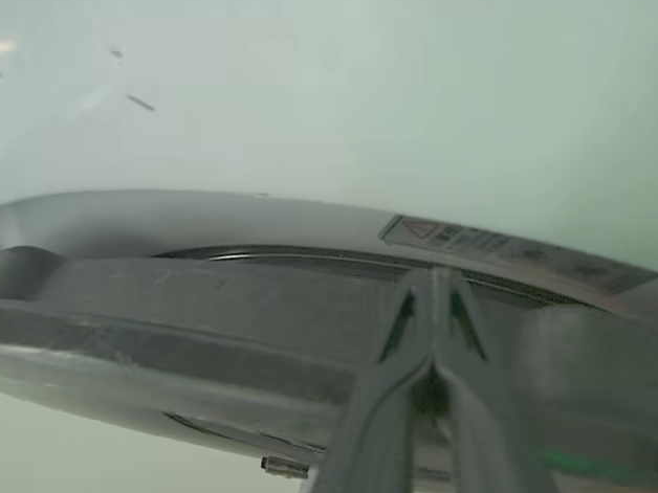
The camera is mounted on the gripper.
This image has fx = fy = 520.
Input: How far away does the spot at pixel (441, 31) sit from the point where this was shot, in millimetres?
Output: 81
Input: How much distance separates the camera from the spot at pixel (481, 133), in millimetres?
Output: 97
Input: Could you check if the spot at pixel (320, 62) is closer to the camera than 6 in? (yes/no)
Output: yes
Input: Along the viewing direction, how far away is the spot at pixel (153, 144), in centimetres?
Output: 13.1
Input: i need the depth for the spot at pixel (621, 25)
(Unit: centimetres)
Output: 7.0
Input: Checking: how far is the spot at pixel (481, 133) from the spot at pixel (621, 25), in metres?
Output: 0.032
